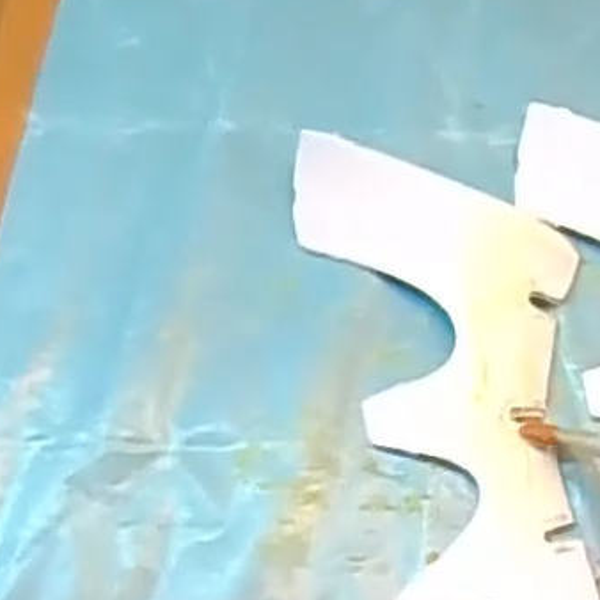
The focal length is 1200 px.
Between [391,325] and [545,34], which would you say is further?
[545,34]

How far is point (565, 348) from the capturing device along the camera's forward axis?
1.167 feet

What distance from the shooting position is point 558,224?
1.224 feet

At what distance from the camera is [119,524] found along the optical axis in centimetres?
34.8

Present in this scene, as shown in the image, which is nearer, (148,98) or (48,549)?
(48,549)

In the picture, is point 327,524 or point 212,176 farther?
point 212,176

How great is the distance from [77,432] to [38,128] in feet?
0.377

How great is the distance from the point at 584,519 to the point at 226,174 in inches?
6.39

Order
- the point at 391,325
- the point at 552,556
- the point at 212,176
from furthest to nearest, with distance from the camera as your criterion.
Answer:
the point at 212,176 → the point at 391,325 → the point at 552,556

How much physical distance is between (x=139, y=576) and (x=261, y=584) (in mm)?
36

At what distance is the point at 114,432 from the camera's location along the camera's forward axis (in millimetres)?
361

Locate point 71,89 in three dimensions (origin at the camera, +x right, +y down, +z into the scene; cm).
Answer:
(-7.9, -7.3, 42.5)

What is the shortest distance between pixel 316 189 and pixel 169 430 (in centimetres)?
8.9

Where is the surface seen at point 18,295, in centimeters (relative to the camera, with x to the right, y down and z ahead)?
(-8.9, -0.1, 38.8)

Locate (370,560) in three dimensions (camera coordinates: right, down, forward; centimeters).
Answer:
(2.0, 7.3, 33.2)

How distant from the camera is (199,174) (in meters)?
0.402

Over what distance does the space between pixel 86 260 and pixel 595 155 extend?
166 millimetres

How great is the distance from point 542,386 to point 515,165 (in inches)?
3.05

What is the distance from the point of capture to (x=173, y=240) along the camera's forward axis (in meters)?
0.391

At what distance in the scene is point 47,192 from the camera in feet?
1.331

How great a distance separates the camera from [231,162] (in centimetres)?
40.2

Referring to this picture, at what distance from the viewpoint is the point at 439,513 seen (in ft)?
1.094

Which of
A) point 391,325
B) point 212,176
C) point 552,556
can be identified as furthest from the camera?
point 212,176
